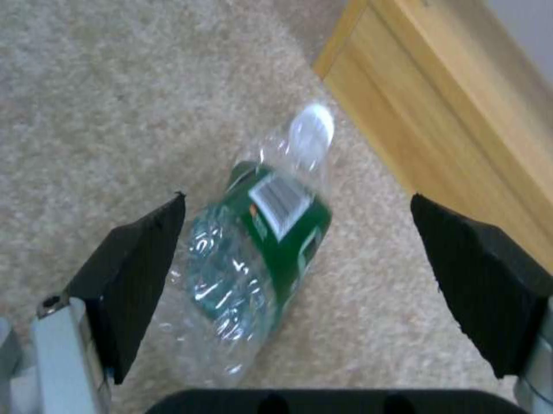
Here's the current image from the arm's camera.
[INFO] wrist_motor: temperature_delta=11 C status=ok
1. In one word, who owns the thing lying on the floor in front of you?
Unknown
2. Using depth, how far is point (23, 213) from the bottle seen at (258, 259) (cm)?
11.6
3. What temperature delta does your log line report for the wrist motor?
11 C
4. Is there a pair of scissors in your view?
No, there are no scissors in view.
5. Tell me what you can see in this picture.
A clear, crumpled plastic bottle with a green label lies on a speckled beige carpet between two black gripper fingers, near a light wooden edge.
